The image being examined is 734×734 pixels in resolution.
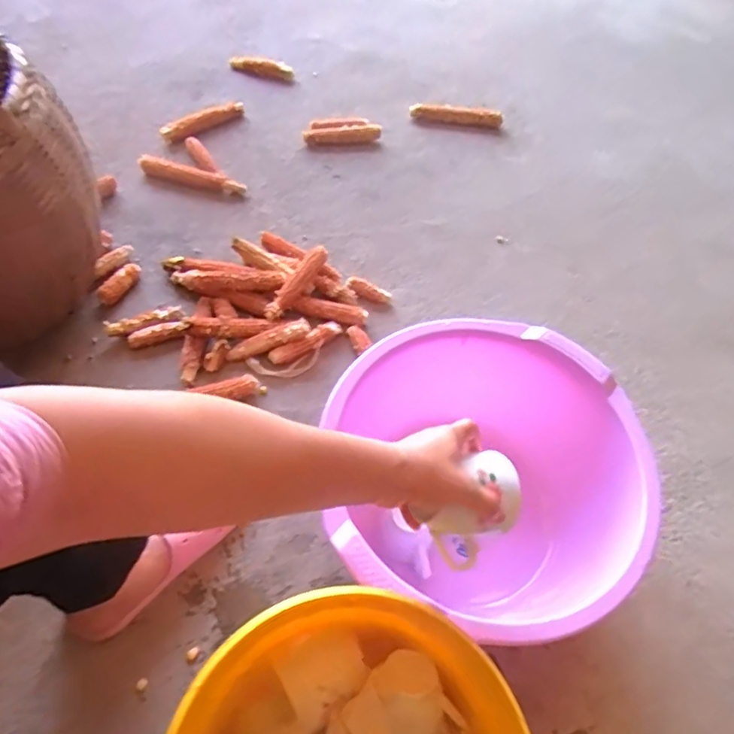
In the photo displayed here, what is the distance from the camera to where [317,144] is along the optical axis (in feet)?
3.79

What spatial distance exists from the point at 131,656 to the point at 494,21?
171.3 centimetres

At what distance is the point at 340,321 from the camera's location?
898 mm

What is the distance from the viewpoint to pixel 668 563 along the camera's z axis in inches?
28.87

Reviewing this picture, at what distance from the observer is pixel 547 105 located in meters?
1.33

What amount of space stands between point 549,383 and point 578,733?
394 millimetres

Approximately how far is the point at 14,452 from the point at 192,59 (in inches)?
51.31

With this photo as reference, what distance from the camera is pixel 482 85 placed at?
4.340 feet

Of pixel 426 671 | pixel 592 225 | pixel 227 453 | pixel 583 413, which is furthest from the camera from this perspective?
pixel 592 225

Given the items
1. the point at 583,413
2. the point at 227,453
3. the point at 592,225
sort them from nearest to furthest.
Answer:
the point at 227,453, the point at 583,413, the point at 592,225

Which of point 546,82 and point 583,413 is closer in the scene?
point 583,413

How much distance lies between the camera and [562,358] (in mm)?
690

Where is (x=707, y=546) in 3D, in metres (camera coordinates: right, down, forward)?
(0.454, 0.239, 0.753)

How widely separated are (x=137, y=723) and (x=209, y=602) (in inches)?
5.35

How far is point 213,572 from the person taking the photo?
2.271 ft

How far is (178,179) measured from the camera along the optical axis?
1053 millimetres

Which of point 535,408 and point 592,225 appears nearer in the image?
point 535,408

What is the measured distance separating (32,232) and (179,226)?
360 mm

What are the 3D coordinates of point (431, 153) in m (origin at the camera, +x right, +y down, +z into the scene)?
(0.134, -0.443, 1.173)

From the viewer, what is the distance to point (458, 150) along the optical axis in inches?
46.35

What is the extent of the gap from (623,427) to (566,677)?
0.980 ft

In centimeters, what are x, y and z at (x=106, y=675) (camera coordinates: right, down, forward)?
(-28.8, 34.1, 62.4)

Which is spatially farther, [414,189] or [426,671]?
[414,189]
